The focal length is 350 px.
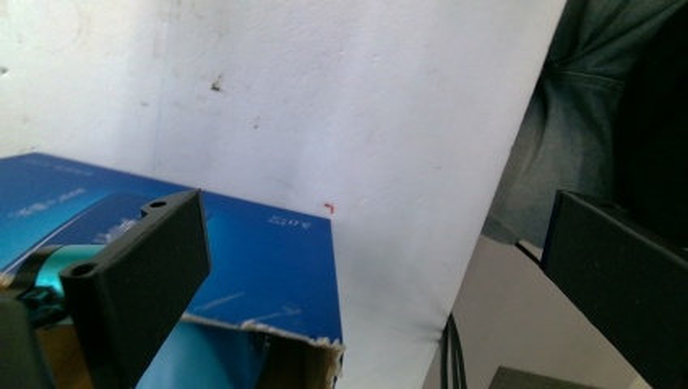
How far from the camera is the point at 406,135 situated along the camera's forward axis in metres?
0.302

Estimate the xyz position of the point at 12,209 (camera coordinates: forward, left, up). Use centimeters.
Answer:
(18.7, 17.8, -0.8)

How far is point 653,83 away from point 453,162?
0.743ft

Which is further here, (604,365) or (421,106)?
(604,365)

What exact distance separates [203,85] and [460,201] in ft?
0.789

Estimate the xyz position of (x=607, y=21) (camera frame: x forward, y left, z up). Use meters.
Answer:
(0.372, -0.280, 0.184)

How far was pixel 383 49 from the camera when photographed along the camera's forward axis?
0.921 feet

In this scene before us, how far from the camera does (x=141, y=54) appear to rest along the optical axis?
0.875 ft

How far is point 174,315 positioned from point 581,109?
0.465 m

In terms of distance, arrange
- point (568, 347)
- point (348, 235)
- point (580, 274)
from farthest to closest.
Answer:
point (568, 347), point (348, 235), point (580, 274)

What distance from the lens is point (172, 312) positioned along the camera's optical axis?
82mm

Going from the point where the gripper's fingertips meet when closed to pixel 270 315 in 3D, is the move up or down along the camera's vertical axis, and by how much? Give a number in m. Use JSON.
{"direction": "down", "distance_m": 0.049}

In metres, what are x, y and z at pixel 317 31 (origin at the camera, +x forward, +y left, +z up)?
(0.273, 0.021, 0.127)

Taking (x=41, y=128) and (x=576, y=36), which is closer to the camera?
(x=41, y=128)

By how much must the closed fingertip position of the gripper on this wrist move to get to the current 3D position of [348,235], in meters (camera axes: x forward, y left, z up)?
(0.209, 0.006, -0.030)

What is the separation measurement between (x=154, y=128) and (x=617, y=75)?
0.473 metres

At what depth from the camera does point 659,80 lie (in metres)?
0.340

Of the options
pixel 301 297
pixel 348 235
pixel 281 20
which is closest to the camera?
pixel 301 297

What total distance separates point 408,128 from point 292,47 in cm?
11.4

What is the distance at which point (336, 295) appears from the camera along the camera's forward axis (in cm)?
19.6

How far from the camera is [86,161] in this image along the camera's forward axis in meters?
0.285

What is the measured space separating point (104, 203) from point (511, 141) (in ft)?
1.046

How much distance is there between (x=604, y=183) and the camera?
15.51 inches

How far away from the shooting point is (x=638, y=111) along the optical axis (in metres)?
0.359

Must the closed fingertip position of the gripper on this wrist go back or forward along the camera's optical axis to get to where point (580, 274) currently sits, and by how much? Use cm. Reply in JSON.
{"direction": "back", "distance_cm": 2.7}

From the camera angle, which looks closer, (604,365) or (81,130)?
(81,130)

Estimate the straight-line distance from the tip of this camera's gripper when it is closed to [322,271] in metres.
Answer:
0.113
